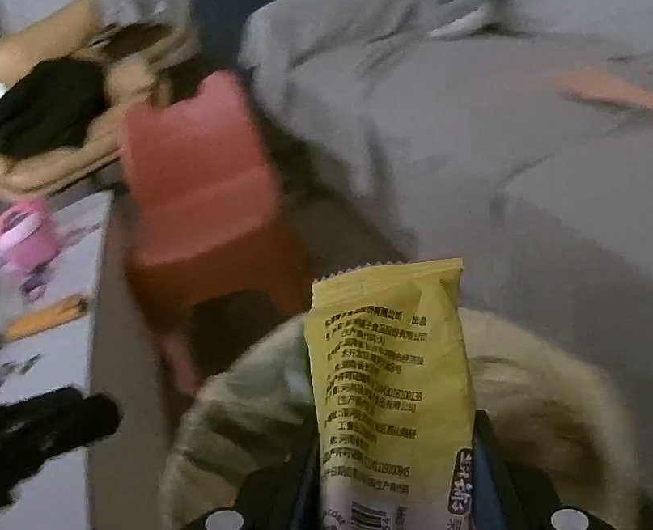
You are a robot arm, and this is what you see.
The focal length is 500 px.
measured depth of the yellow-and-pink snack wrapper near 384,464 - 4 in
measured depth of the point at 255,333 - 45 in
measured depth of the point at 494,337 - 10 in
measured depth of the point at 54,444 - 7 in
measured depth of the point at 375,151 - 38 in
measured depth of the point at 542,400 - 9 in
